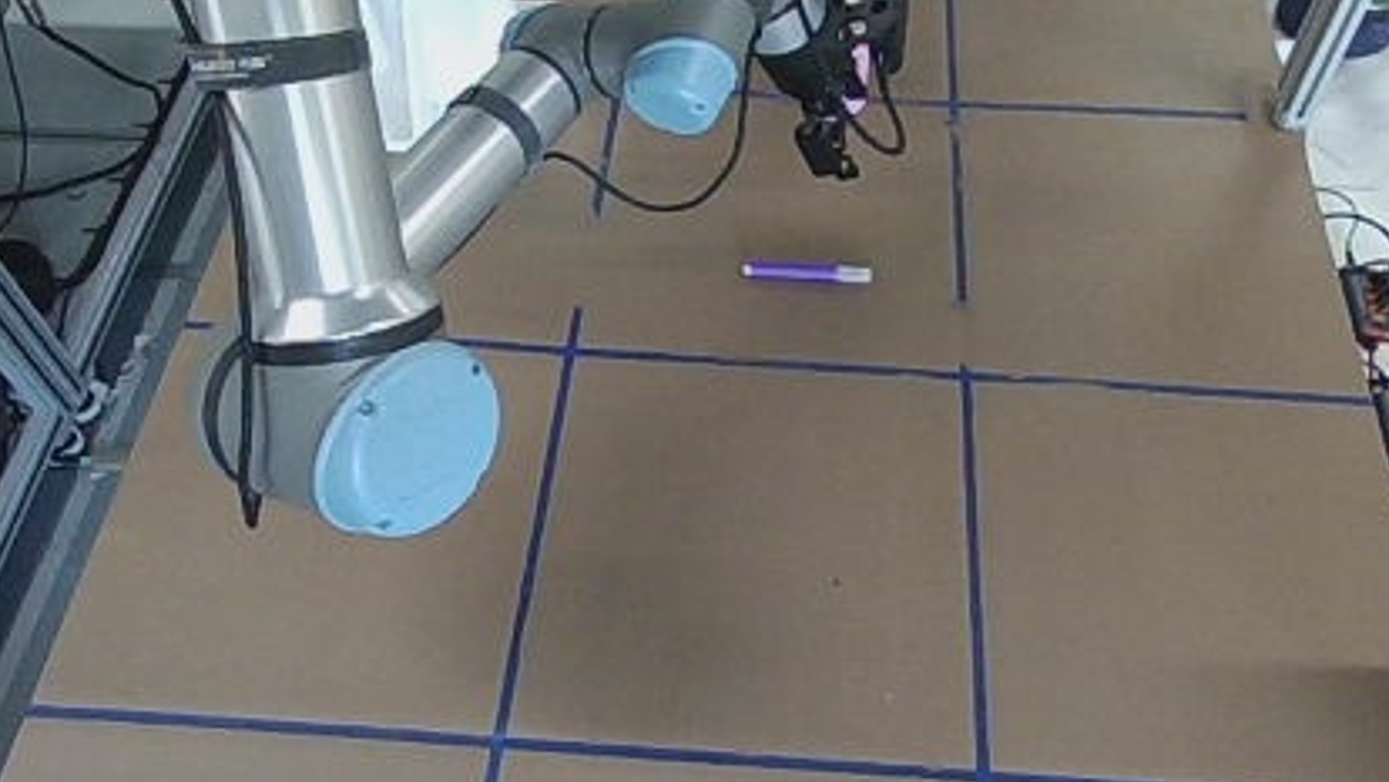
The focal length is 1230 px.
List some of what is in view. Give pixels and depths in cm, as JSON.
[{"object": "blue pot with lid", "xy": [1383, 28], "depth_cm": 160.5}]
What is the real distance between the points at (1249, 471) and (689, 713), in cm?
58.3
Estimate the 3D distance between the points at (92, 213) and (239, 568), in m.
1.529
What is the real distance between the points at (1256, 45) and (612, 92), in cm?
95.3
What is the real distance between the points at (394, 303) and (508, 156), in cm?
27.4
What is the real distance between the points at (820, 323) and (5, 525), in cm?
147.1
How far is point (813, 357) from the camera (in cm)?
125.2
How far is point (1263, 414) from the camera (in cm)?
121.5
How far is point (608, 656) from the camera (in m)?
1.065
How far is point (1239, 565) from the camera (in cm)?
111.8
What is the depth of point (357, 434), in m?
0.671
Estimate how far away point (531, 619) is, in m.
1.088
